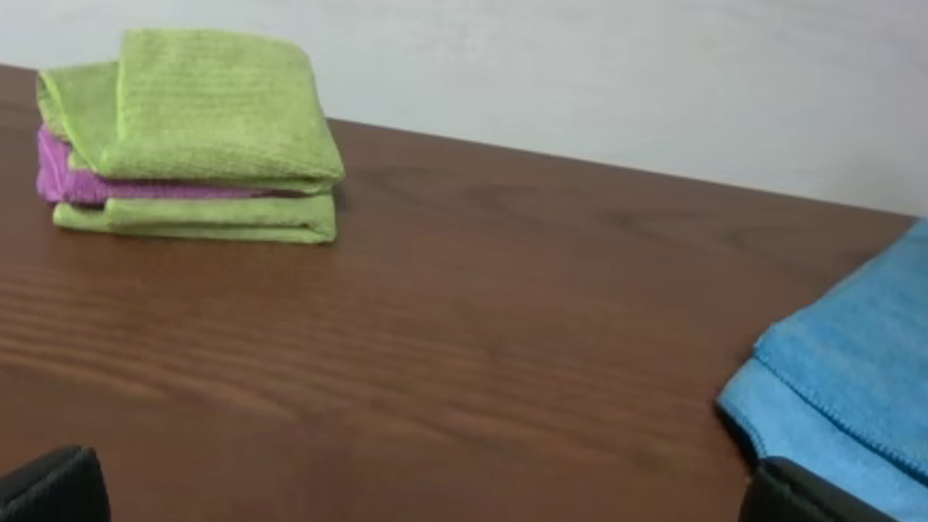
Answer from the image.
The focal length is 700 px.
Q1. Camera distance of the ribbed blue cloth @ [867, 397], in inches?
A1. roughly 14.9 inches

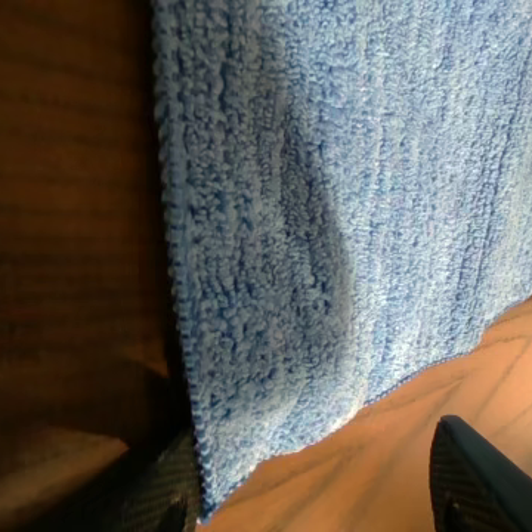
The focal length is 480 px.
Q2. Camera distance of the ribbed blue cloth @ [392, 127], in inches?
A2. roughly 4.5 inches

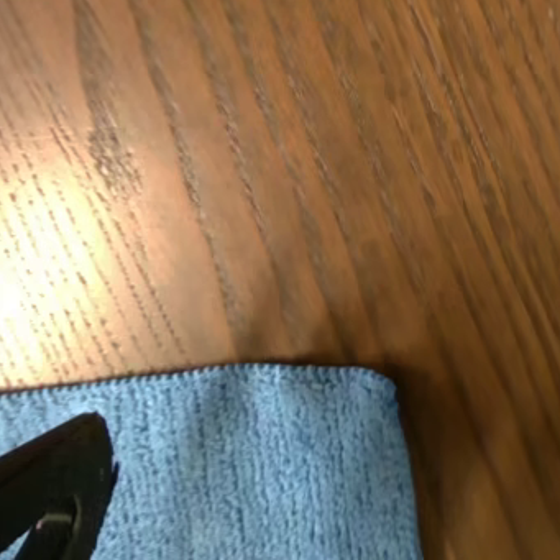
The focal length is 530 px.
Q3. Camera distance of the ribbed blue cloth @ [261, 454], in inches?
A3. roughly 5.8 inches

